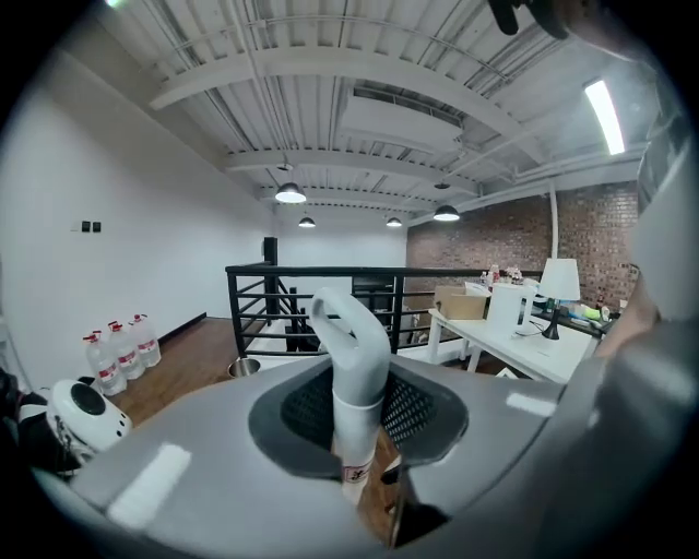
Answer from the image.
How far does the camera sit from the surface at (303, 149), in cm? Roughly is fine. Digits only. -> 247
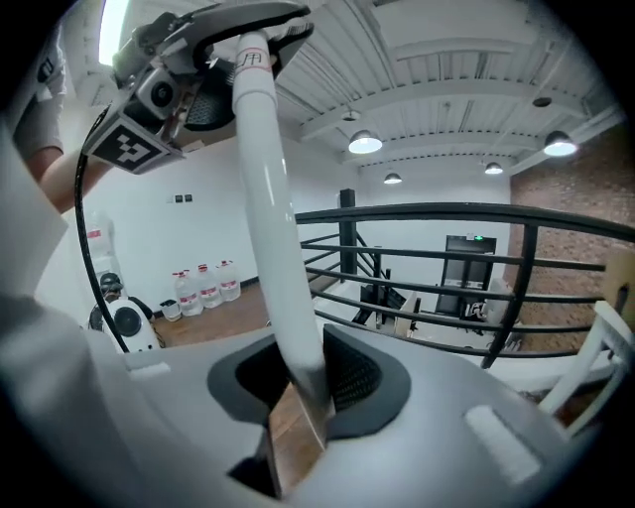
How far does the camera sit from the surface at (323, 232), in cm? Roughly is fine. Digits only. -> 372
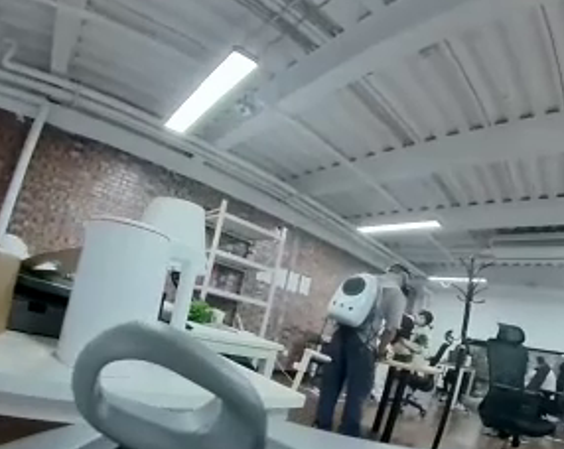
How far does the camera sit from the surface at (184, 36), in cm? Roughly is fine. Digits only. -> 226
